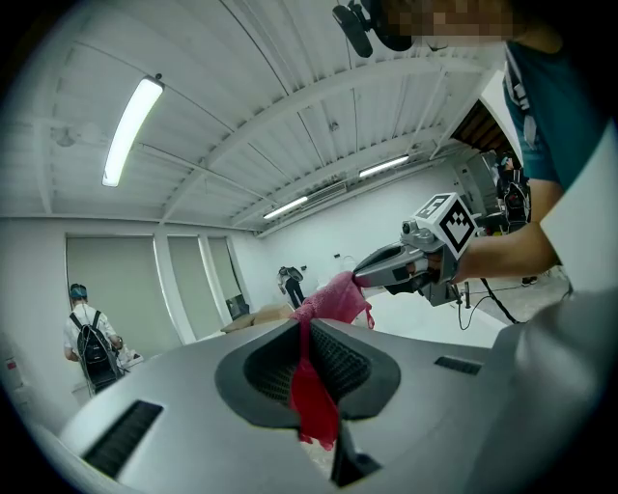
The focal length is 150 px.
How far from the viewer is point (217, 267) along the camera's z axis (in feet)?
10.46

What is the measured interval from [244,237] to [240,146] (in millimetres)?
3249

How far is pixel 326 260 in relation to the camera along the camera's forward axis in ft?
14.79

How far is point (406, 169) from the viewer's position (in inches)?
131.80

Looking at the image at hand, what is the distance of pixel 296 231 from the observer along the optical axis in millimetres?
4798

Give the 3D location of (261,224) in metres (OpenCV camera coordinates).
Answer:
(-1.488, -0.769, 4.755)

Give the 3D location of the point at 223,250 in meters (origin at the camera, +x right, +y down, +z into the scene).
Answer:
(-2.159, 0.086, 3.557)

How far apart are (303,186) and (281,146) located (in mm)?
1151

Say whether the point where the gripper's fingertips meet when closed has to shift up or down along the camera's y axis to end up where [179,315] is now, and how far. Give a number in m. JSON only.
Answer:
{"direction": "down", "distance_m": 1.136}

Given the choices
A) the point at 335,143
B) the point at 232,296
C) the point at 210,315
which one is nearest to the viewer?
the point at 335,143

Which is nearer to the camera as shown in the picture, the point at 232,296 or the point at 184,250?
the point at 184,250

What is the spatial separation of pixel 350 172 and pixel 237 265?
3.80m

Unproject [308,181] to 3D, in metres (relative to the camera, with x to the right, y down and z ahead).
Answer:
(0.063, -1.386, 2.935)

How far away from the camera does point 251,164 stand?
6.699 feet

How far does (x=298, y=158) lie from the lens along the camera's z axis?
2326mm

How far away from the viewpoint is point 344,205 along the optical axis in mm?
4300

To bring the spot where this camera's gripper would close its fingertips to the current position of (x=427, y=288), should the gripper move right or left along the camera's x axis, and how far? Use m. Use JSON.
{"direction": "right", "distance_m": 0.183}

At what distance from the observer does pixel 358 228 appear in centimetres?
418.0

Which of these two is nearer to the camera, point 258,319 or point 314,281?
point 258,319

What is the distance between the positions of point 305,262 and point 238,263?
205.6cm

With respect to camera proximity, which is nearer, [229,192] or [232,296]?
[229,192]

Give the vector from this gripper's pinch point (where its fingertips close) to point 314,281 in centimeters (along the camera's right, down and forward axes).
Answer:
(27.6, 105.5, 453.4)

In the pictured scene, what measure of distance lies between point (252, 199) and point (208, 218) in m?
1.13

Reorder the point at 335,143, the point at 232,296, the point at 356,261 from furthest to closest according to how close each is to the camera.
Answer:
the point at 356,261 → the point at 232,296 → the point at 335,143

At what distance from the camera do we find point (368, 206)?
406.6 cm

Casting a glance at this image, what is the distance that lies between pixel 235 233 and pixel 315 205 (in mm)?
2459

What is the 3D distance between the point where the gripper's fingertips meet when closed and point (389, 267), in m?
0.13
